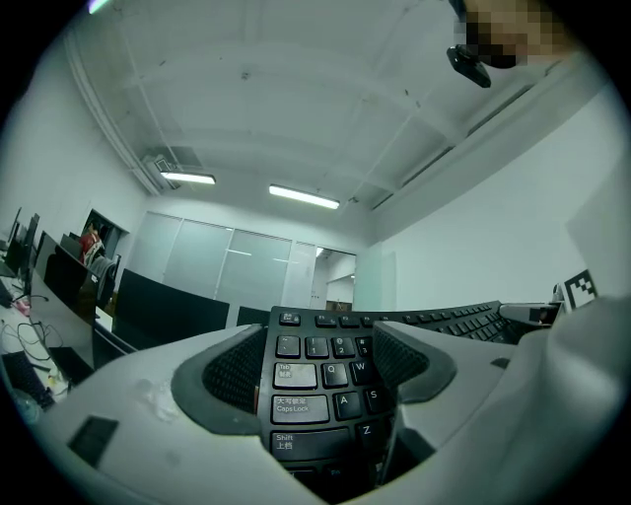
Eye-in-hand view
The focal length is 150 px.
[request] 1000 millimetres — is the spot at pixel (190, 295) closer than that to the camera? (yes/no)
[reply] yes
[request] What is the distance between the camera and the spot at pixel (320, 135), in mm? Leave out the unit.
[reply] 1970
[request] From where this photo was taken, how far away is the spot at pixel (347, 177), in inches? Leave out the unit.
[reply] 105.0
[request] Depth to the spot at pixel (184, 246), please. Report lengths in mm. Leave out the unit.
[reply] 2252
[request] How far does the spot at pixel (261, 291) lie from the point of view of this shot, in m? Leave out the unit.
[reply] 2.408
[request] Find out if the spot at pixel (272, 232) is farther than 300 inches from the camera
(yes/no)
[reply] no
